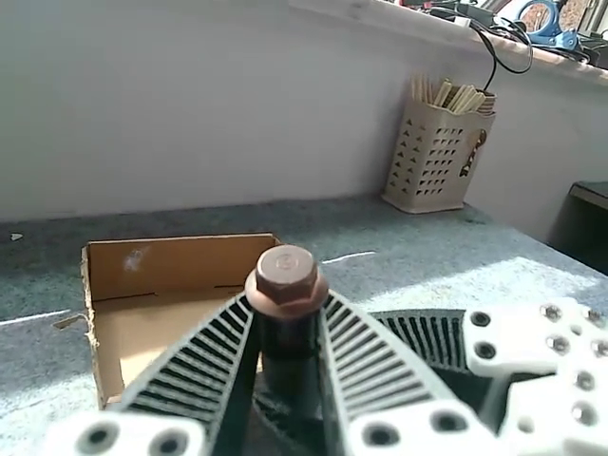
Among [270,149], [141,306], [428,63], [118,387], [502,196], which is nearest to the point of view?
[118,387]

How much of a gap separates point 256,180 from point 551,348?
463mm

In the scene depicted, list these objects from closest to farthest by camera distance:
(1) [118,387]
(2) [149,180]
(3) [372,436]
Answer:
1. (3) [372,436]
2. (1) [118,387]
3. (2) [149,180]

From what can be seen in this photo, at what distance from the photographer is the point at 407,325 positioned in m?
0.139

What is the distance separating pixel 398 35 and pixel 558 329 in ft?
1.694

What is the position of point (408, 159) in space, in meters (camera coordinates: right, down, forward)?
(0.154, -0.101, 0.628)

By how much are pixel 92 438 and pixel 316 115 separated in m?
0.510

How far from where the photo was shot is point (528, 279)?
522 mm

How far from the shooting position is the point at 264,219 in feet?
1.729

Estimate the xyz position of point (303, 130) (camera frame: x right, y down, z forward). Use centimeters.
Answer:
(0.0, -12.5, 54.7)

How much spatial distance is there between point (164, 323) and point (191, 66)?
0.262 meters

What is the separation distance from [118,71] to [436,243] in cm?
41.8

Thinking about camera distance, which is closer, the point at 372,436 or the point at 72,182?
the point at 372,436

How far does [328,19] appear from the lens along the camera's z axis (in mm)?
489

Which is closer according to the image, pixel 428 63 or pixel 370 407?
pixel 370 407

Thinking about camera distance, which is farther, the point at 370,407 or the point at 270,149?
the point at 270,149

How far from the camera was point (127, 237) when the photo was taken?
431 millimetres

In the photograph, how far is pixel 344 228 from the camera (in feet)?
1.801

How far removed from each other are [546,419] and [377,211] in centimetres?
53.4

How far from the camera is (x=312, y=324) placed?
4.27 inches

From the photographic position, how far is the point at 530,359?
0.111 meters

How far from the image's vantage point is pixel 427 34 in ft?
1.826

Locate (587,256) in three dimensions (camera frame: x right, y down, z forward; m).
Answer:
(0.734, 0.072, 1.110)
